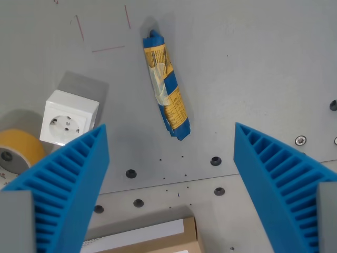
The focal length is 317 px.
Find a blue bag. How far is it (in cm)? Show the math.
Position in the image: (166, 86)
Edge pixels: (149, 33), (181, 140)
Apparent size = sqrt((181 - 149)**2 + (140 - 33)**2) = 112 px
Real size ~ 15.5 cm
Distance = focal length * real size / apparent size = 317 * 15.5 / 112 = 43.9 cm
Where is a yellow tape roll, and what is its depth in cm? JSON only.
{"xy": [15, 150], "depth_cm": 44.7}
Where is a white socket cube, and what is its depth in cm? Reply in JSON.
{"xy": [68, 116], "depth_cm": 45.2}
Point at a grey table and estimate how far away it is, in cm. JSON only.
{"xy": [252, 63], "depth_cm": 44.8}
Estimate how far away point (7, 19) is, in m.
0.42
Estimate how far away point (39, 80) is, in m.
0.46
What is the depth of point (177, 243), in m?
0.51
